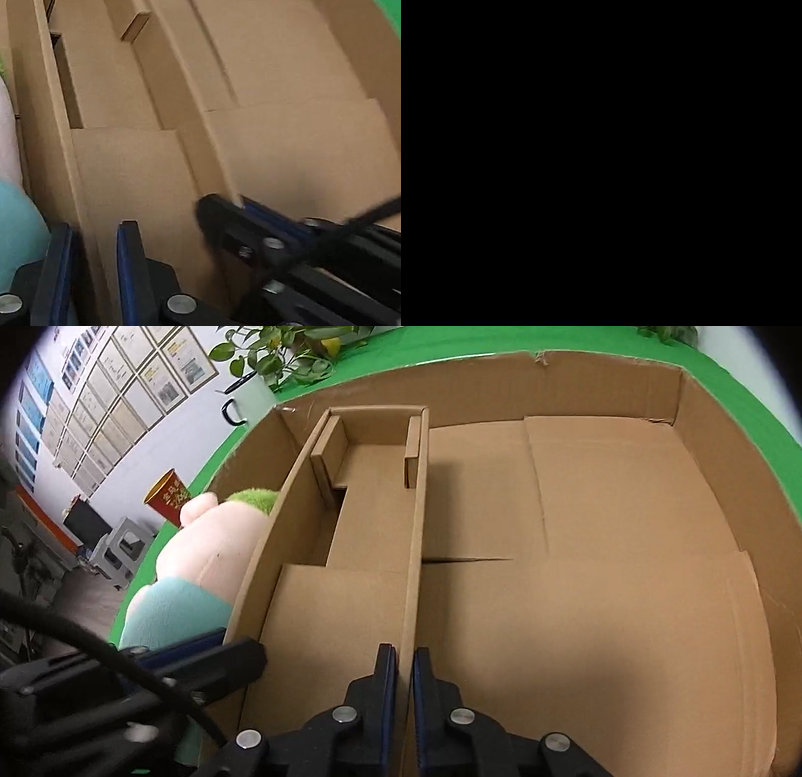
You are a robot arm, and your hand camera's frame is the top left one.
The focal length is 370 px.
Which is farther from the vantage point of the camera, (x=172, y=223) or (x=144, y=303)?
(x=172, y=223)

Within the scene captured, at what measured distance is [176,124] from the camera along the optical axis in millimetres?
210

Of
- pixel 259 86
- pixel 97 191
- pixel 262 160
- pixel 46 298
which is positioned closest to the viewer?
pixel 46 298

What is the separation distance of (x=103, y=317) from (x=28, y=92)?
121 millimetres

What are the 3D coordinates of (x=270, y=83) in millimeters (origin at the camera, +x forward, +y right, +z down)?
(311, 62, -66)

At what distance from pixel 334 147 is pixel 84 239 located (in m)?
0.225

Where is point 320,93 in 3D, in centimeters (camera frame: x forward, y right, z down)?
(33.1, 11.6, -6.1)

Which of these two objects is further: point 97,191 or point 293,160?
point 293,160

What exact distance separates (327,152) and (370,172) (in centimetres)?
5.2

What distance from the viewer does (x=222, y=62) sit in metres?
0.301

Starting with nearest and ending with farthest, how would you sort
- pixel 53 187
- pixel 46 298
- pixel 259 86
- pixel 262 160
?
pixel 46 298
pixel 53 187
pixel 262 160
pixel 259 86

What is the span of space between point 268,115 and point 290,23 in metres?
0.145

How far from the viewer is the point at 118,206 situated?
178mm

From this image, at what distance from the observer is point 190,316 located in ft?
0.264

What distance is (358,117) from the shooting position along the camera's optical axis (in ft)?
1.044

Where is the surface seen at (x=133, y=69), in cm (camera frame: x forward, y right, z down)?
(23.4, -4.3, -6.0)

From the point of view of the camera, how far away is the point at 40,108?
0.525ft

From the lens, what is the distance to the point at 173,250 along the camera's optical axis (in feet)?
0.585

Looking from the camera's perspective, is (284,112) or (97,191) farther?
(284,112)

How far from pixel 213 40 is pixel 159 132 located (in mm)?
143

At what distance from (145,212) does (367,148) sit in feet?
0.719

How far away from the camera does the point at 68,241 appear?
0.109 meters

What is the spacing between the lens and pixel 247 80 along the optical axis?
303 mm
